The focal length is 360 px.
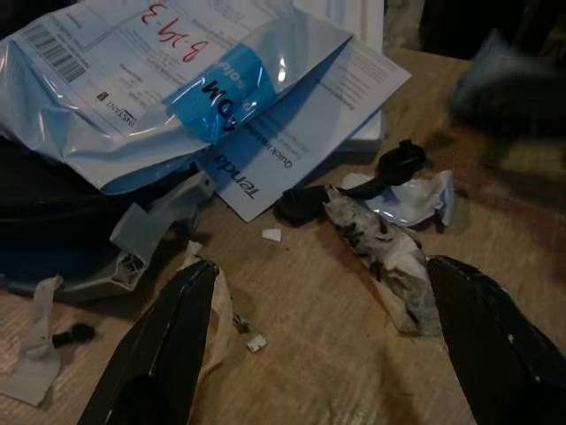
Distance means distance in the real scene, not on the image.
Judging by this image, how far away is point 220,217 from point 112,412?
148 millimetres

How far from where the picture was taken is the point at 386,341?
0.15m

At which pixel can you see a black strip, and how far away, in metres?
(368, 189), 0.200 metres

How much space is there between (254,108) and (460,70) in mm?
219

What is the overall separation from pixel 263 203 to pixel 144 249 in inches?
2.88

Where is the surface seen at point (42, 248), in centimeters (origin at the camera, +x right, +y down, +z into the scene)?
(-11.2, 1.4, 16.3)

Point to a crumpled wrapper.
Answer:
[380,256]

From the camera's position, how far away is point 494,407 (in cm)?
7.3

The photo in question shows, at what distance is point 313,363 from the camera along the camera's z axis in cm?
14.8

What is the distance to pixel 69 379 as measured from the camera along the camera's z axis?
0.15 meters

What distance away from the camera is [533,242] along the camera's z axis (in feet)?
0.61

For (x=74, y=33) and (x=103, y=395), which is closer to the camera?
(x=103, y=395)

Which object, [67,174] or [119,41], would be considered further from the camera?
[119,41]

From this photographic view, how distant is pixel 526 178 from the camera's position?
21.8cm

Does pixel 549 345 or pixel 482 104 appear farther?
pixel 482 104

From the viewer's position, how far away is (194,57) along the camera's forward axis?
0.20 m

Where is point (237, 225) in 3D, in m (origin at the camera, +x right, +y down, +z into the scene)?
(-0.028, 0.004, 0.200)

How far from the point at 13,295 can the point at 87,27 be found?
0.15 meters

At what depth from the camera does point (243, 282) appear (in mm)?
174

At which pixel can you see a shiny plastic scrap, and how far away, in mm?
(412,197), 203 mm
